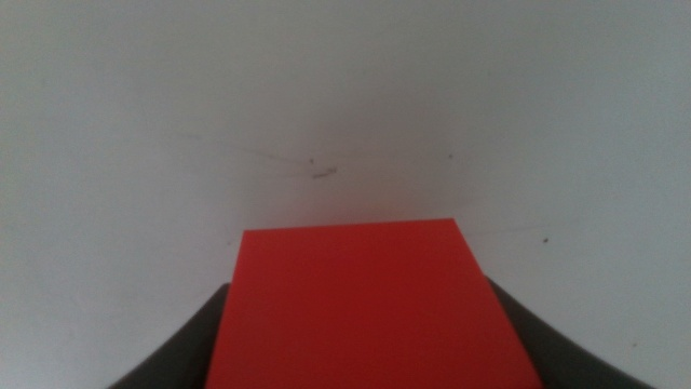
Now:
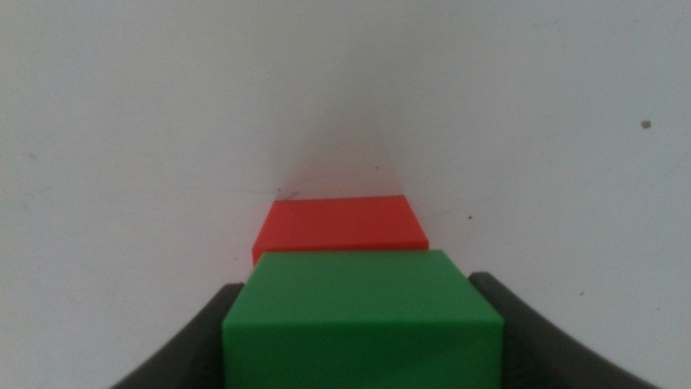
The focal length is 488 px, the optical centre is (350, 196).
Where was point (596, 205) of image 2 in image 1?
[688, 250]
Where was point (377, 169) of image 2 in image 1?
[451, 157]
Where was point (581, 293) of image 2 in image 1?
[636, 345]
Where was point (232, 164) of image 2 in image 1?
[250, 111]
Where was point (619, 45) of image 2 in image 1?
out of view
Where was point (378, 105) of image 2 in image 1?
[477, 69]
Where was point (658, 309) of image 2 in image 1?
out of view
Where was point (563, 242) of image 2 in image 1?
[638, 286]
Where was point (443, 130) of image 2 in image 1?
[549, 122]
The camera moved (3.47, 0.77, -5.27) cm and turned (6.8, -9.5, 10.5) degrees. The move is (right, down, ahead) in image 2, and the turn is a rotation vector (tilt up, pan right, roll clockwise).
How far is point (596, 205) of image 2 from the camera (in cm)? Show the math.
In image 1: (688, 250)
Lens distortion: small
With the camera's turn undone = (688, 250) rotated by (-6.8, 9.5, -10.5) degrees = (842, 240)
Disparity in x = 842 − 596 = 246 px
Pixels from centre = 842 − 350 = 492 px
Depth = (focal length × move right − pixels from centre × move ahead) / disparity = (488 × 3.47 − 492 × (-5.27)) / 246 = (1693.36 − (-2592.84)) / 246 = 4286.2 / 246 = 17.4 cm
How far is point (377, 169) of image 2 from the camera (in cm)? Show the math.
In image 1: (451, 157)
Lens distortion: small
With the camera's turn undone = (451, 157) rotated by (-6.8, 9.5, -10.5) degrees = (534, 188)
Disparity in x = 534 − 377 = 157 px
Pixels from centre = 534 − 350 = 184 px
Depth = (focal length × move right − pixels from centre × move ahead) / disparity = (488 × 3.47 − 184 × (-5.27)) / 157 = (1693.36 − (-969.68)) / 157 = 2663.04 / 157 = 17.0 cm
